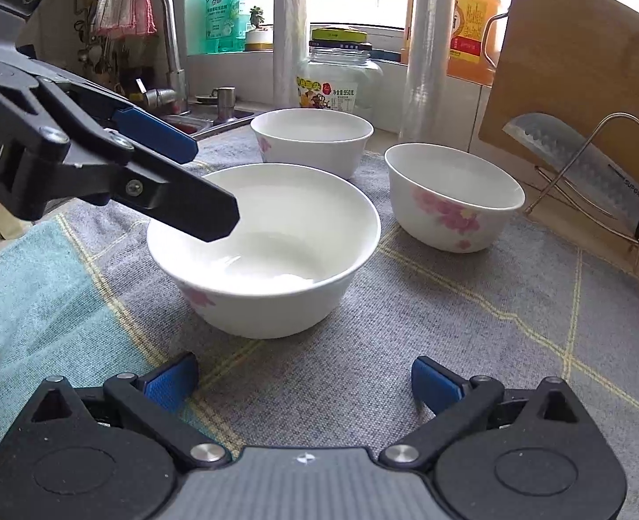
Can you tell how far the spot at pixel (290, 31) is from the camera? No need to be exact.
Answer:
39cm from the camera.
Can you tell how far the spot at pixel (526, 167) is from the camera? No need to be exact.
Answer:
35cm from the camera.
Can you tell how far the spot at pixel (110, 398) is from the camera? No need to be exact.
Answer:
7cm from the camera.
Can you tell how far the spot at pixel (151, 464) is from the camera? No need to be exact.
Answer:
5cm from the camera.
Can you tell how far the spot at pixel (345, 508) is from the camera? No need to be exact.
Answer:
4cm from the camera.
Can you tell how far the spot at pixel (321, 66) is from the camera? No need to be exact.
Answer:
36cm from the camera.
